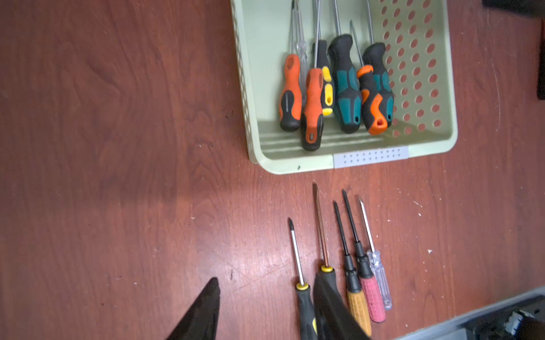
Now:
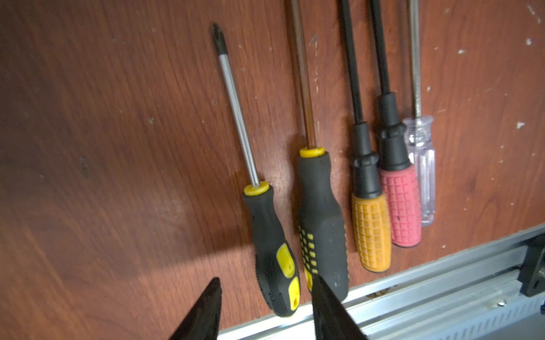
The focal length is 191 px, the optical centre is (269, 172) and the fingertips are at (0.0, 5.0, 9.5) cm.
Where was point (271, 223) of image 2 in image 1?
[309, 306]
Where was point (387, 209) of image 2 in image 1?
[364, 299]
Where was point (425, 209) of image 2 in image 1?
[385, 299]
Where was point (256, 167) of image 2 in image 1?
[303, 276]
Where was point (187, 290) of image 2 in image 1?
out of view
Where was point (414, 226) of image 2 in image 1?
[380, 309]
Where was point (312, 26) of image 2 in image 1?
[325, 216]
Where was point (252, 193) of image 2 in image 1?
[300, 288]
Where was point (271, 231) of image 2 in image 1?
[309, 310]
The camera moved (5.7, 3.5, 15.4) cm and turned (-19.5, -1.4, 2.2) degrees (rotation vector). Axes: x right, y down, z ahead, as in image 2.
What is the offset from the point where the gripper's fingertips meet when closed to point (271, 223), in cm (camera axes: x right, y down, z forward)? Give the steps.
In image 1: (309, 306)
Lens distortion: small
With the camera's turn undone = (309, 306) rotated by (19.5, 1.4, -2.2) degrees = (311, 224)
Shift in x = 311 - 271 = 40 px
Pixels from centre = 311 - 269 = 42 px
Depth = (focal length * move right - pixels from centre * move ahead) / shift = (191 * 5.7 - 42 * 15.4) / 40 = (1088.7 - 646.8) / 40 = 441.9 / 40 = 11.0 cm
Right of the camera ~ 0.1 cm
Down from the camera ~ 2.8 cm
Offset = (right, down, depth) - fingertips = (0.1, 2.8, 11.0) - (0.0, 5.0, 9.5) = (0.1, -2.2, 1.5) cm
Between the fingers? no
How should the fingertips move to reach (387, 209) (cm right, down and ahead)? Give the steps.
In image 1: (364, 299)
Lens distortion: small, but non-square pixels can throw off triangulation
Depth ~ 11.9 cm
Right of the camera = (x - centre x) * depth / focal length = (387 - 269) * 11.9 / 191 = 7.4 cm
Down from the camera = (y - centre y) * depth / focal length = (209 - 172) * 11.9 / 191 = 2.3 cm
Offset = (right, down, depth) - fingertips = (7.4, 2.3, 11.9) - (0.0, 5.0, 9.5) = (7.4, -2.7, 2.4) cm
Between the fingers? no
